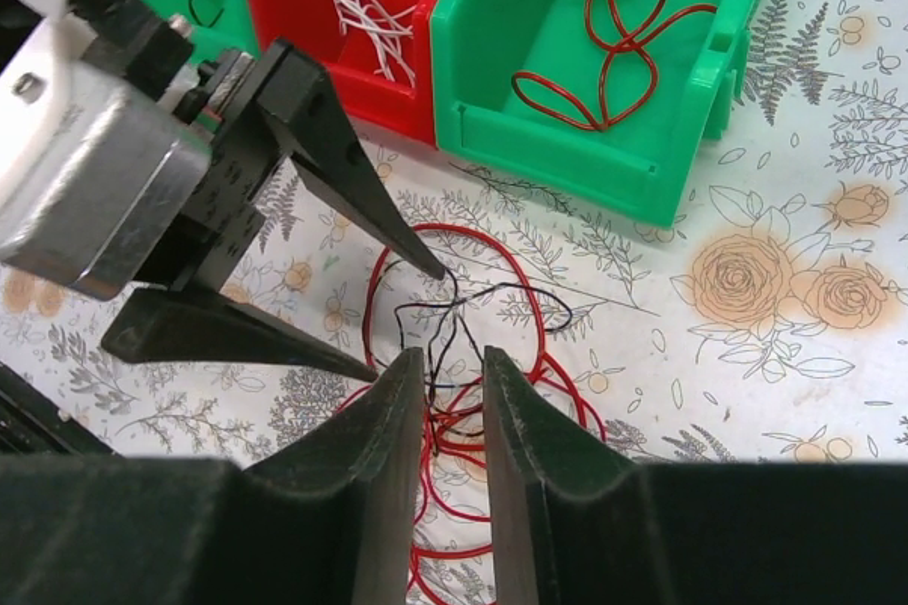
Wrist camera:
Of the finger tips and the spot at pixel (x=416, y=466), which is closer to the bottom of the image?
The spot at pixel (x=416, y=466).
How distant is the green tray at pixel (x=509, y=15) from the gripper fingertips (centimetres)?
Roughly 20.2 cm.
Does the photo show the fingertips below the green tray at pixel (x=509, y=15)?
Yes.
